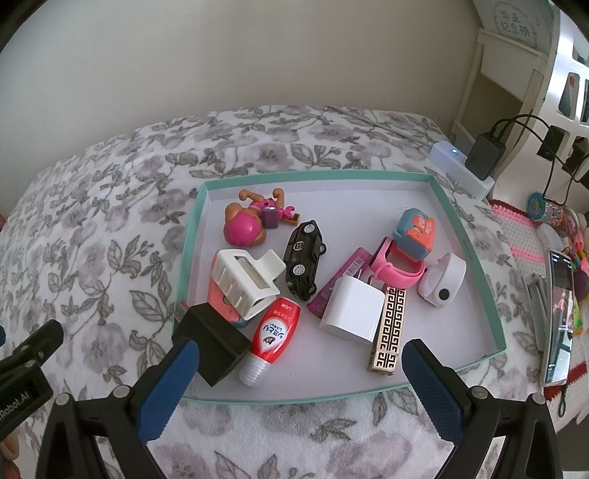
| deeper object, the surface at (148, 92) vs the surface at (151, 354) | the surface at (148, 92) |
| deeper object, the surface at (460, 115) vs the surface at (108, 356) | the surface at (460, 115) |
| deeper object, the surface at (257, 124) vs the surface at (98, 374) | the surface at (257, 124) |
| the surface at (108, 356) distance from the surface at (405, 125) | 24.0 in |
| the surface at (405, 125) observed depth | 17.0 in |
